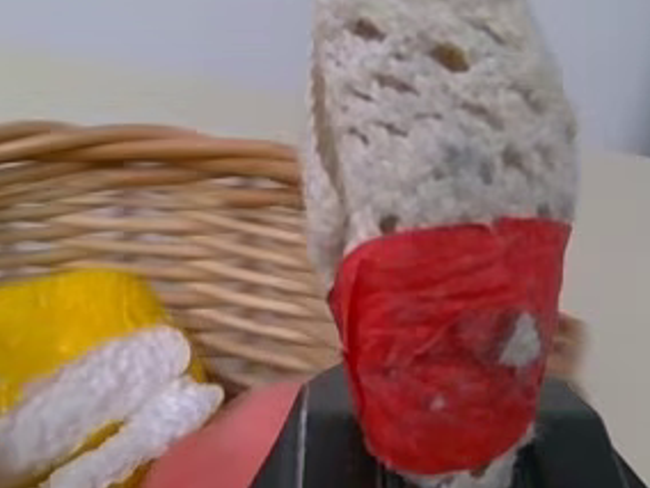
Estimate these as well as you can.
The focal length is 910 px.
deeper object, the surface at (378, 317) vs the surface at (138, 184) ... the surface at (138, 184)
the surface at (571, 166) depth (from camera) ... 6.6 centimetres
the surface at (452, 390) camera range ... 6.2 centimetres
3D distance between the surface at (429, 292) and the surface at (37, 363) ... 17.4 centimetres
